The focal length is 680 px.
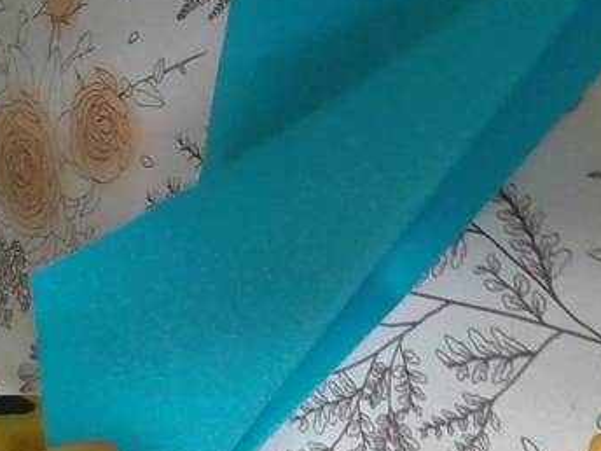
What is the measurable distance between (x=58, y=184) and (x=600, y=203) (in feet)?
0.492

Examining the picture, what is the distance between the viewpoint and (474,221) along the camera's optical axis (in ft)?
0.379

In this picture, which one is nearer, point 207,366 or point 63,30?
point 207,366

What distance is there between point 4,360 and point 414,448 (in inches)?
6.32

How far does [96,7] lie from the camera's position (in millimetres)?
174

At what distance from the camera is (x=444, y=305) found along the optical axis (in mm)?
122

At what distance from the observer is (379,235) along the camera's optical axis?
0.109 metres

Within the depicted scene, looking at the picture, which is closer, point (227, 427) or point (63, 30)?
point (227, 427)

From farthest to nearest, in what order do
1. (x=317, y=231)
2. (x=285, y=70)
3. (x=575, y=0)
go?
(x=285, y=70) > (x=317, y=231) > (x=575, y=0)

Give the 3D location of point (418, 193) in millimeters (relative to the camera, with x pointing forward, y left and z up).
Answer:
(105, -18, 5)

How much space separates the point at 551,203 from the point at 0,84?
171mm

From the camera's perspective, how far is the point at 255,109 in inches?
5.52

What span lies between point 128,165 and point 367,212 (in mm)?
88

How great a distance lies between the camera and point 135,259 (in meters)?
0.111

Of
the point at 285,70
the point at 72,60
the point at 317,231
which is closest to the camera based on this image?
the point at 317,231

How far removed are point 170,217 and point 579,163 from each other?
0.209ft

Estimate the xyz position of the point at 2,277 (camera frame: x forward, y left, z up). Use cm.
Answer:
(22.8, 9.7, -1.7)

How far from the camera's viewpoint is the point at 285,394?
0.137 metres

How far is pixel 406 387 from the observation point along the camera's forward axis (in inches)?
5.13

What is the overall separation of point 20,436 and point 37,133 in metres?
0.089

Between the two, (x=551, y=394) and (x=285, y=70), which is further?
(x=285, y=70)

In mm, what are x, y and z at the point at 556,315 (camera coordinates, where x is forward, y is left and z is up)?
(109, -42, -15)

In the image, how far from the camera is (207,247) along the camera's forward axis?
110 millimetres
